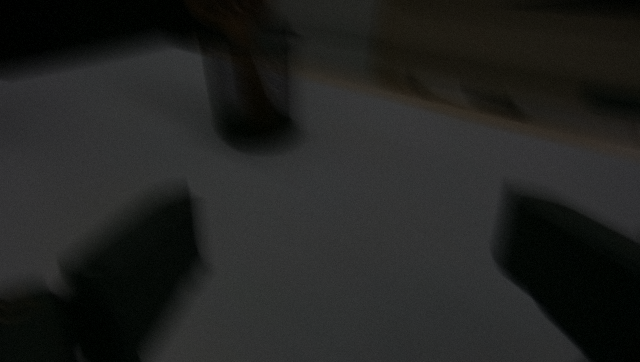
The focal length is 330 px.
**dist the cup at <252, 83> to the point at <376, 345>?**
approximately 22.7 cm

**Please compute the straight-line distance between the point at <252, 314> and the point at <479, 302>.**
approximately 12.9 cm

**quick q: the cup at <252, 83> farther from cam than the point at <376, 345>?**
yes

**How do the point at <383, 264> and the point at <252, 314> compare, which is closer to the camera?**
the point at <252, 314>

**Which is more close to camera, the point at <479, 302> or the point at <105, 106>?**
the point at <479, 302>

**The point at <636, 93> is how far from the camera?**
approximately 107.4 cm

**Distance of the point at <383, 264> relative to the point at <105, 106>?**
approximately 37.4 cm

